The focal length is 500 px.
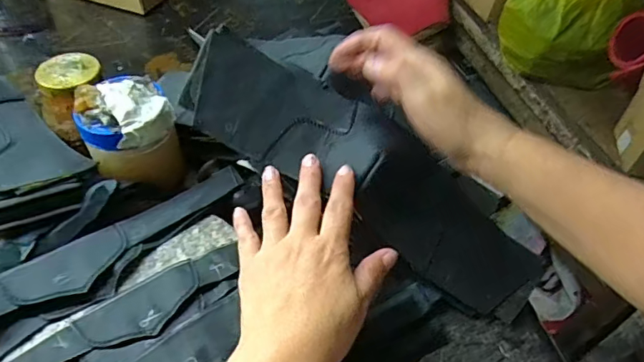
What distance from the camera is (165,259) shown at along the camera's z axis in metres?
0.402

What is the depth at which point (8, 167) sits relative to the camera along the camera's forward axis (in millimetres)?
419

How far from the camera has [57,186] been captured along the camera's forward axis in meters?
0.405

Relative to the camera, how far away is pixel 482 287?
1.303ft

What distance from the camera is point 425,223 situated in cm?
41.9

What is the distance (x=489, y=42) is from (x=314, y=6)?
66.1 cm

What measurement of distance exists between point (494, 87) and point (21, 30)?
3.208 feet

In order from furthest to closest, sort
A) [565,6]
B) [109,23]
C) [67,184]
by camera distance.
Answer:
[565,6] → [109,23] → [67,184]

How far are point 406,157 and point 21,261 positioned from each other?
313 mm

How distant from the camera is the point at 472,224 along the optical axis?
0.425 metres

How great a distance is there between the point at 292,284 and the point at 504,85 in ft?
3.313

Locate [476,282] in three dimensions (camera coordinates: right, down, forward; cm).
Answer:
(12.4, 8.1, 40.0)

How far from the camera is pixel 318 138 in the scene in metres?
0.414

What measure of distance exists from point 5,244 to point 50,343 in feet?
0.310

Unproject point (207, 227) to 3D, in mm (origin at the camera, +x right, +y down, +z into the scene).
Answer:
(-97, 39, 426)

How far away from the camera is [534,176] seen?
320 millimetres

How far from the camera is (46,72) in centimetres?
44.3

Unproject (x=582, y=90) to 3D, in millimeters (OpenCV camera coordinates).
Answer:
(549, -191, 1056)

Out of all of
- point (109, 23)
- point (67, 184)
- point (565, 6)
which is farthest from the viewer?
point (565, 6)

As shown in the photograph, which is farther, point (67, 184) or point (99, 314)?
point (67, 184)

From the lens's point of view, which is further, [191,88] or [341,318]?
[191,88]

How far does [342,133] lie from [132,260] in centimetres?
19.6

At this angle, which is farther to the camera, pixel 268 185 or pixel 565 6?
pixel 565 6
